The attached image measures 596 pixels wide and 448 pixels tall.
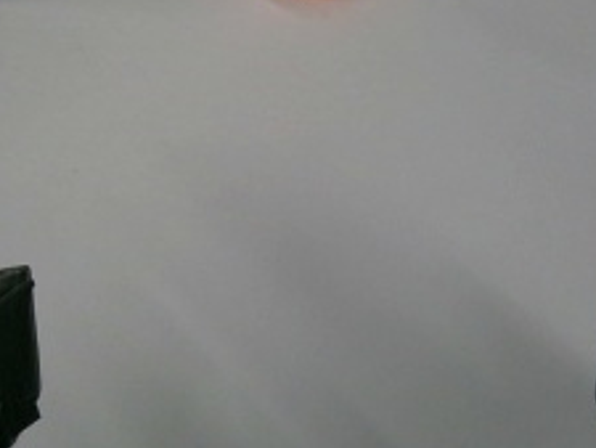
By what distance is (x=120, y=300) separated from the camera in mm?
162

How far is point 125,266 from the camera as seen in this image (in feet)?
0.56

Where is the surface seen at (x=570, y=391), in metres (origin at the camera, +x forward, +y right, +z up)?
(0.143, 0.066, -0.041)

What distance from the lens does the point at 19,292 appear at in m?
0.07

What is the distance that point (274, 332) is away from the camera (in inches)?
6.10

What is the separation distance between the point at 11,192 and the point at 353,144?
118 millimetres

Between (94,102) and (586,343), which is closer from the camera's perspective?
(586,343)

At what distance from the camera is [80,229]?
0.18m

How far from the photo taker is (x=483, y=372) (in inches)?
5.76

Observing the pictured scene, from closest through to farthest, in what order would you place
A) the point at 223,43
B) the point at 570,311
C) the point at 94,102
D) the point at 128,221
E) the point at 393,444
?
the point at 393,444 < the point at 570,311 < the point at 128,221 < the point at 94,102 < the point at 223,43

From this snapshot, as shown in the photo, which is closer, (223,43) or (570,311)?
(570,311)

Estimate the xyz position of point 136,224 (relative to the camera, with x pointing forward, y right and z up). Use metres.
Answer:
(0.180, -0.051, 0.000)

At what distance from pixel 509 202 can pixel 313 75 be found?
0.09 m

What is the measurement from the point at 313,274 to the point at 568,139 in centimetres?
9.9

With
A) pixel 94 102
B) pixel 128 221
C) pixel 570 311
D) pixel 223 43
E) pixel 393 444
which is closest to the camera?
pixel 393 444

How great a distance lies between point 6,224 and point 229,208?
0.240 ft

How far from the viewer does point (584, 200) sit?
180 mm

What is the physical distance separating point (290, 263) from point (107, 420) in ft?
0.21

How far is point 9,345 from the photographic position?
66 millimetres

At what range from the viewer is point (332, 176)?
190 mm

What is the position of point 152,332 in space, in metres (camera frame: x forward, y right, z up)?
(0.156, -0.040, -0.030)

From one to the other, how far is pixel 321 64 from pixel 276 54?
19mm

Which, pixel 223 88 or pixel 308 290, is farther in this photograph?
pixel 223 88
